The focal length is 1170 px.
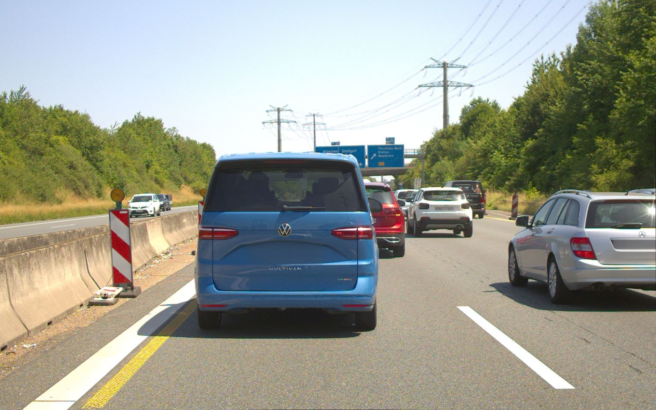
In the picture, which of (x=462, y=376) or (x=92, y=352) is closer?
(x=462, y=376)

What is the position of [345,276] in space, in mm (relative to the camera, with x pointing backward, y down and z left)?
(-11563, 739, -199)

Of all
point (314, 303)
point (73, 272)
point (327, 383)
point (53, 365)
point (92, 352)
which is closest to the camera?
point (327, 383)

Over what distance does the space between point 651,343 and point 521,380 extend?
8.80 ft

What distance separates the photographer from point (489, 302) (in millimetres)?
15273

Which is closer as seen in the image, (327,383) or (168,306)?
(327,383)

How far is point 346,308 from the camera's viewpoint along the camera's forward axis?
37.7 feet

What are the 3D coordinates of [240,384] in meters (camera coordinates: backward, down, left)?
(-9.00, 1.40, 0.66)

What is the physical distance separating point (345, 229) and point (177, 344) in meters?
1.99

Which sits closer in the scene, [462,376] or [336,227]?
[462,376]

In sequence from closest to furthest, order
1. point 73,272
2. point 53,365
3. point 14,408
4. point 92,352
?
1. point 14,408
2. point 53,365
3. point 92,352
4. point 73,272

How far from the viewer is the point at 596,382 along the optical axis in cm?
915

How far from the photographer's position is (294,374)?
9437mm

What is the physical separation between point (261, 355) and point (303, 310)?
1038 millimetres

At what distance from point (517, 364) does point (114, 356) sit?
3.54 meters

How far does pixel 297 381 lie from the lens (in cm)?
916

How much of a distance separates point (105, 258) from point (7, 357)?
261 inches

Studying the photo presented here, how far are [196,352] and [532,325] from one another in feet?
13.3

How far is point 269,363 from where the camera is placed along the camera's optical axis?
10143 millimetres

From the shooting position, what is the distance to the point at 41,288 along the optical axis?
41.5ft

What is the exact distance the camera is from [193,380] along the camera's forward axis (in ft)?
30.3

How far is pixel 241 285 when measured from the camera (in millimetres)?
11561

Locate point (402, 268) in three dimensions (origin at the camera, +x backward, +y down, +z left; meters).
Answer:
(-21.56, 1.23, -1.41)
